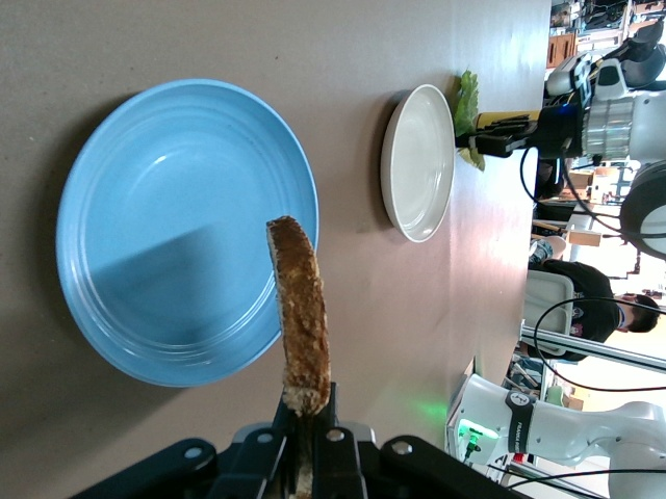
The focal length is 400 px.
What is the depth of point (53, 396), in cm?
22.3
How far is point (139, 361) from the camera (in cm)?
24.4
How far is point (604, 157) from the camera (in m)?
0.533
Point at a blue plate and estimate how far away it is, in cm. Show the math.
Location: (179, 181)
Edge pixels: (126, 371), (242, 89)
Size in the image = sqrt((242 - 126)**2 + (371 - 89)**2) = 305 px
Physical size ~ 19.0 cm
Distance from the camera = focal length * physical size / size in the image = 400 * 19.0 / 305 = 24.9 cm
